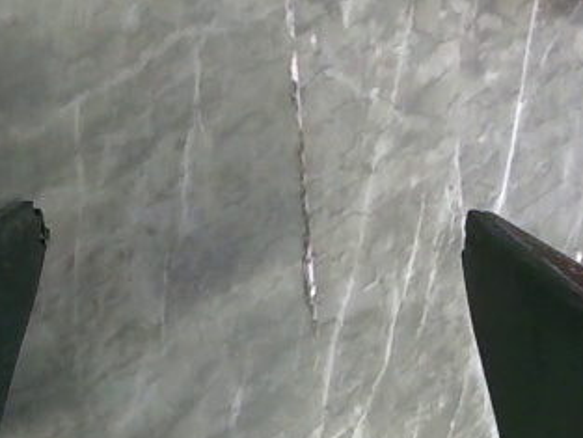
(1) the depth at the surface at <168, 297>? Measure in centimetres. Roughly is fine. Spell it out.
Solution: eighteen centimetres
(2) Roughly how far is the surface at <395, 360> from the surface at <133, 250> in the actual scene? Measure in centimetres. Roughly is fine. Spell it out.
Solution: twelve centimetres
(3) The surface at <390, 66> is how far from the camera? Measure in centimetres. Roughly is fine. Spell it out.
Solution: twenty-three centimetres
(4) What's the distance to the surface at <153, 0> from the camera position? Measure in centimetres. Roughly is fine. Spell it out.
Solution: sixteen centimetres
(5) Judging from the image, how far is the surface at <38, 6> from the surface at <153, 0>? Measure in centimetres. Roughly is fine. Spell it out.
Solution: three centimetres
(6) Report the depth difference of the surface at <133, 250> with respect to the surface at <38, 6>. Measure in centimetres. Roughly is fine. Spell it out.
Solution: three centimetres
